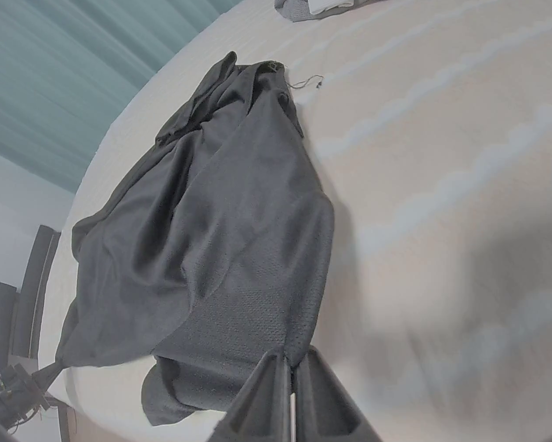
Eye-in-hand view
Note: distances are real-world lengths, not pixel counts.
The distance from the point at <138, 274> to the point at <435, 57> is 331 millimetres.
Measured point to point, the point at <471, 118> and the point at <429, 338> are 129 millimetres apart.
From the lens, the point at <435, 57> is about 134 millimetres away.
Between the point at <443, 279> and the point at <284, 28>, the one closer to the camera is the point at <443, 279>.
In camera coordinates, the point at <418, 374> has a depth of 78 millimetres.
